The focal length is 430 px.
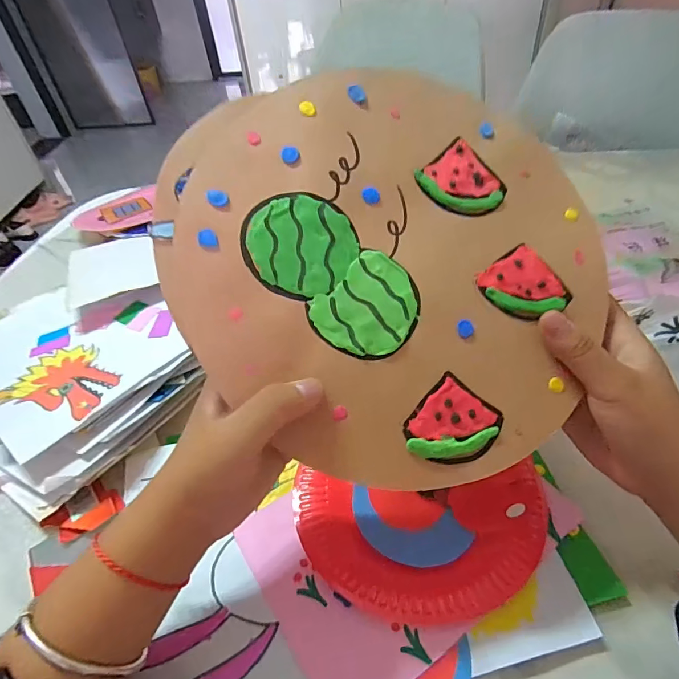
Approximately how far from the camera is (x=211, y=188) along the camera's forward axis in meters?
0.24

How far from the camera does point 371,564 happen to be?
0.26 meters

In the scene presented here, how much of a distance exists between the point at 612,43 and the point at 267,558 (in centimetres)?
128.6

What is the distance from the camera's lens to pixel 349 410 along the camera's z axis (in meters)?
0.22

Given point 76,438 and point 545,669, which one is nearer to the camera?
point 545,669

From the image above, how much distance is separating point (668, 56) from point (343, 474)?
1.24 m

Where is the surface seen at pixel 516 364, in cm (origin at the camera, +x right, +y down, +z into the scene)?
(9.9, 1.4, 23.0)

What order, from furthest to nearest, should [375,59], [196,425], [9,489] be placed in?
[375,59], [9,489], [196,425]

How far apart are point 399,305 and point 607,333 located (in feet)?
0.42

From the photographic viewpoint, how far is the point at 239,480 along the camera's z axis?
0.695ft

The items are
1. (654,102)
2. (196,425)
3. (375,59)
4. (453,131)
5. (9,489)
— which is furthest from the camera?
(375,59)

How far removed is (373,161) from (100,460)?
0.29 metres

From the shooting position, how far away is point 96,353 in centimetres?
40.4

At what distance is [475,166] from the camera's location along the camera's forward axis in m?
0.27

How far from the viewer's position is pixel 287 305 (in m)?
0.23

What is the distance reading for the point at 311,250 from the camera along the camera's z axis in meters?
0.23

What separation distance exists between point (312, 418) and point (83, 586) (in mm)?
142

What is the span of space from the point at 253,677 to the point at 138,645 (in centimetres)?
6.9

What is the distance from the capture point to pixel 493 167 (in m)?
0.27

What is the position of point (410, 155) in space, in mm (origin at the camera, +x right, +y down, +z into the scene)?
(43, -107, 260)

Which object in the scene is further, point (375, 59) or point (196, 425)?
point (375, 59)

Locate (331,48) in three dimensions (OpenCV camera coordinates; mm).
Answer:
(-14, -706, 1125)

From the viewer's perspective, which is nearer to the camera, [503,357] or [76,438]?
[503,357]
